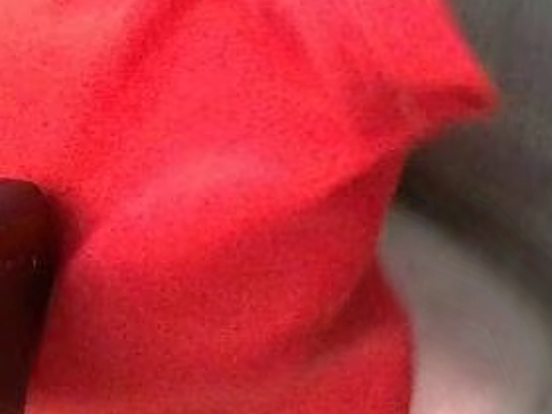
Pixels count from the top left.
[request] Distance of the spot at <174, 306> from the lens, in centimeters?
[reply] Roughly 9.4 cm
[request] camera to the spot at <75, 349> distance pls
Measure in centimeters.
[reply] Roughly 9.6 cm
[request] depth from camera for the spot at <101, 355>
Measure in centimeters.
[reply] Roughly 9.7 cm
